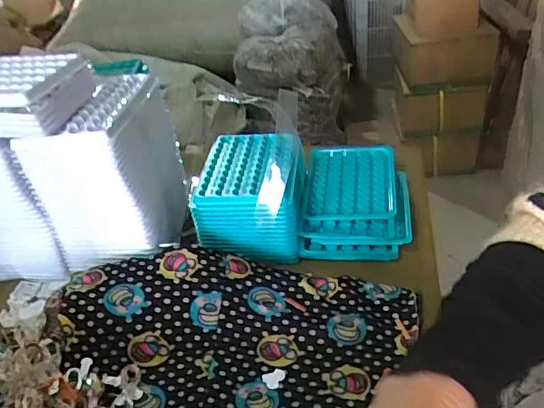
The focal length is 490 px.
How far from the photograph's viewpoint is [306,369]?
14.61 inches

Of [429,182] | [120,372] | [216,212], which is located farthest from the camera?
[429,182]

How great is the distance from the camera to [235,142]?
53.8 centimetres

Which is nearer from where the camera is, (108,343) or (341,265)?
(108,343)

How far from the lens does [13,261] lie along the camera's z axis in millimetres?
479

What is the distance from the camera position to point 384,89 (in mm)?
2628

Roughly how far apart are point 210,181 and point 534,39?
1.283 m

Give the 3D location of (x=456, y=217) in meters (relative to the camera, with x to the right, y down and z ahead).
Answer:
(0.671, 0.050, 1.784)

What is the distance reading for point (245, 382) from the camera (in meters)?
0.366

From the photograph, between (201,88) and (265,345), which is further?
(201,88)

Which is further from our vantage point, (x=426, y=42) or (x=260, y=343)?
(x=426, y=42)

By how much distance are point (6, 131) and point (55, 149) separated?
3.8 centimetres

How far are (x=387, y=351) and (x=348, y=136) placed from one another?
171.8cm

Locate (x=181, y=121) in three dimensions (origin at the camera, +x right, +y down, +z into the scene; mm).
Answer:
(-313, -285, 1735)

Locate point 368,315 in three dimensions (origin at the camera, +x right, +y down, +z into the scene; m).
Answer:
(0.081, 0.094, 0.406)

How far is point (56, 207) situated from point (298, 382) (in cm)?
25.6

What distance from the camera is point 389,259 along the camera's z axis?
1.534ft

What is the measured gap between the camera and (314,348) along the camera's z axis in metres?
0.384

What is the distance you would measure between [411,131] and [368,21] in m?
0.980

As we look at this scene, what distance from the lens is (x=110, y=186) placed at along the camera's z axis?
411 millimetres

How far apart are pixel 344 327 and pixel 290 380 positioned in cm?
6.5

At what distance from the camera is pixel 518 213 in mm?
360

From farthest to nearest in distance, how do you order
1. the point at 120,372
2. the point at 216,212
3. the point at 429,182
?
the point at 429,182
the point at 216,212
the point at 120,372
